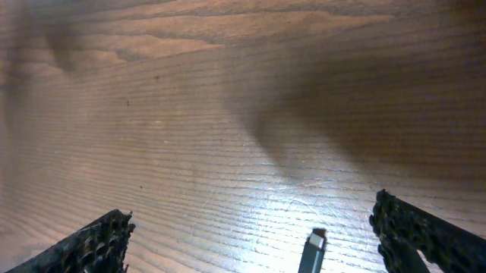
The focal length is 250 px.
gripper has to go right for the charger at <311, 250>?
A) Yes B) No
A
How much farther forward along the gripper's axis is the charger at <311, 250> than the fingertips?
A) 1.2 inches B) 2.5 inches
A
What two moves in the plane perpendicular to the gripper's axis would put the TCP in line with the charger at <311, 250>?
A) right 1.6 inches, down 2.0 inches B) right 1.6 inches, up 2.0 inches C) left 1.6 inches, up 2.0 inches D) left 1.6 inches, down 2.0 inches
A
